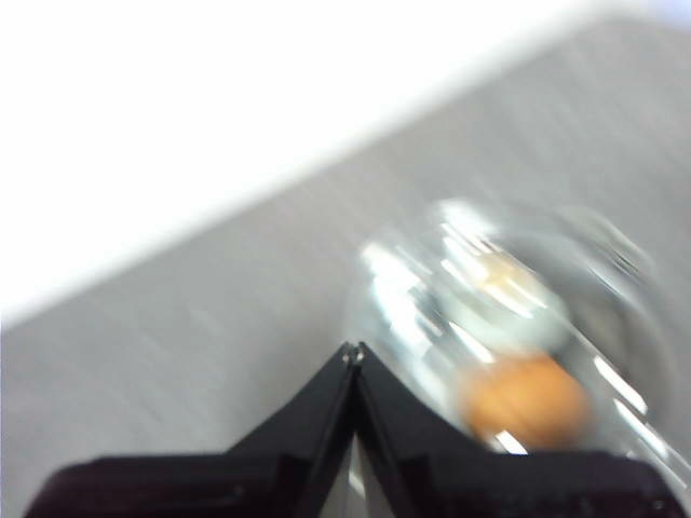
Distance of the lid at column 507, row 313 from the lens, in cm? approx. 33.6 centimetres
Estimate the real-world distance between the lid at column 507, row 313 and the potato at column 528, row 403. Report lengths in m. approx. 0.102 metres
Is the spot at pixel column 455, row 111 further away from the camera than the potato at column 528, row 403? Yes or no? yes
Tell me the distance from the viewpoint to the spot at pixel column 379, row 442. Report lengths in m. approx. 0.086 metres
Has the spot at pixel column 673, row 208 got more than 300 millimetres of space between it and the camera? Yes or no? yes
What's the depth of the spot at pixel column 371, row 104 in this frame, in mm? approx. 824 millimetres
